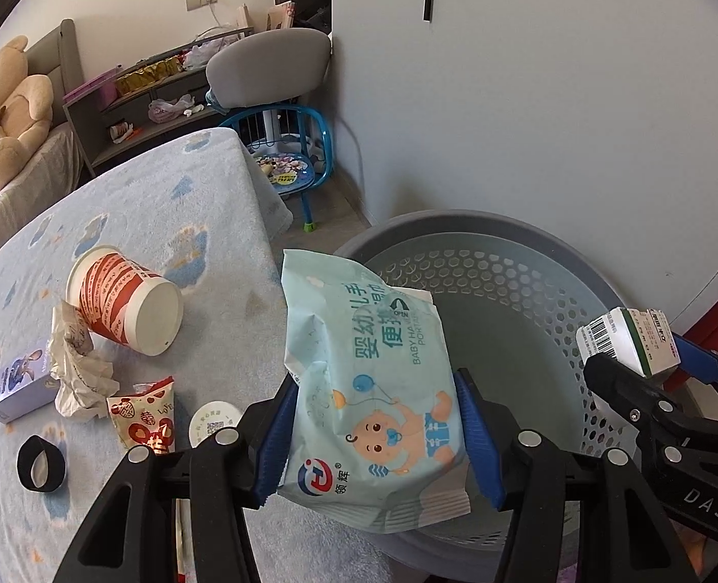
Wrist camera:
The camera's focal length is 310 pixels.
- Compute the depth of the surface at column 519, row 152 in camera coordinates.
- Approximately 13.1 in.
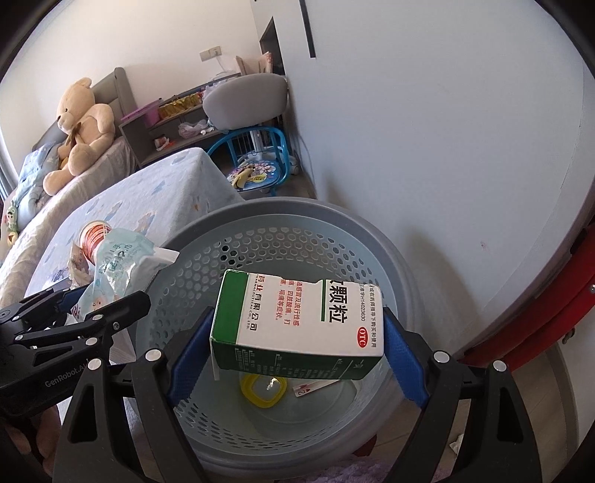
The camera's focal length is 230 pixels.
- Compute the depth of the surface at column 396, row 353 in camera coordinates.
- Approximately 3.3 in.
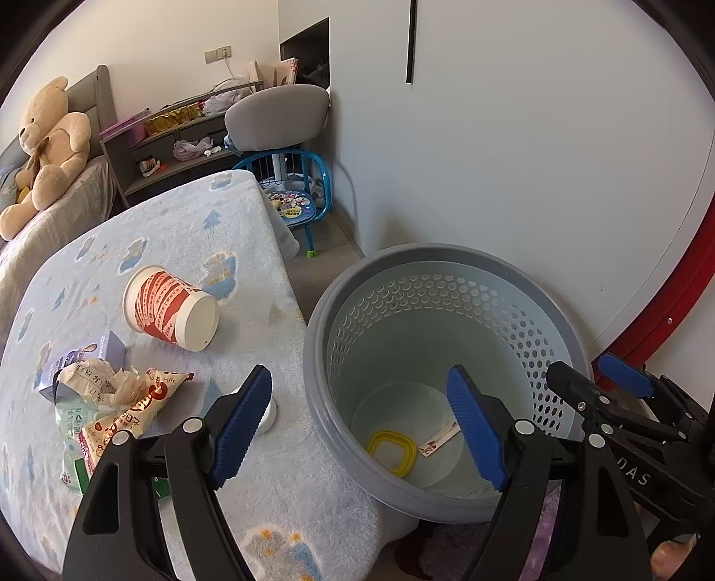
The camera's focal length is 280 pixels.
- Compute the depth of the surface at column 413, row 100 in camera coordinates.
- Approximately 16.7 in.
